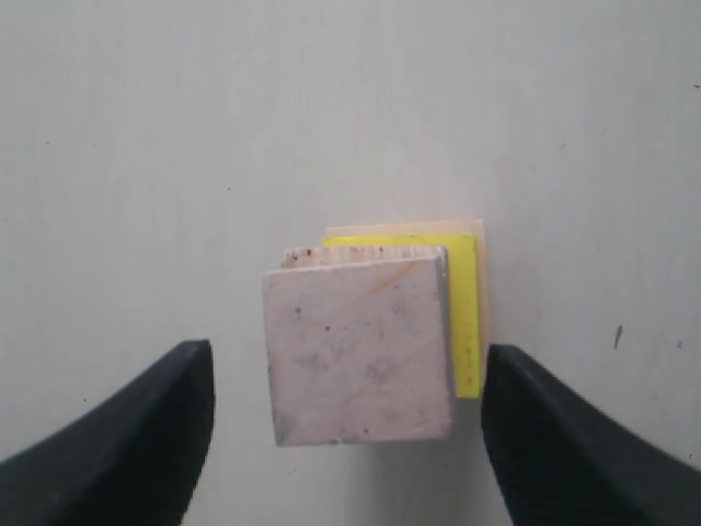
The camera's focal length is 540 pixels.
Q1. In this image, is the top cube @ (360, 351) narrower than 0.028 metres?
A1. no

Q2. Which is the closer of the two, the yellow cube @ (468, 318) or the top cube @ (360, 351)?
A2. top cube

